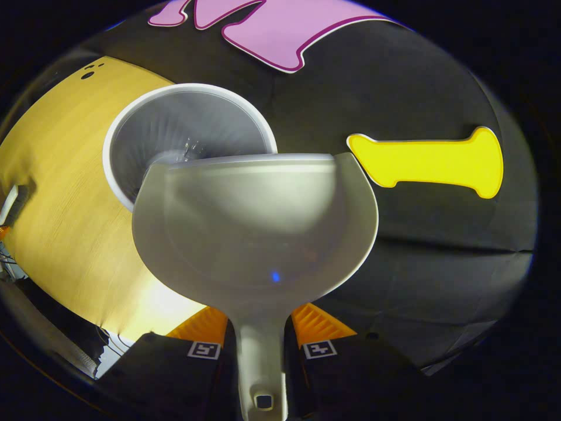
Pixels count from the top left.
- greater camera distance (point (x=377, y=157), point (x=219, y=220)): point (x=377, y=157)
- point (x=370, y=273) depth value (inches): 22.8
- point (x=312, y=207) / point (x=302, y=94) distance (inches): 8.5
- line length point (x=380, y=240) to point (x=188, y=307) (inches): 24.5
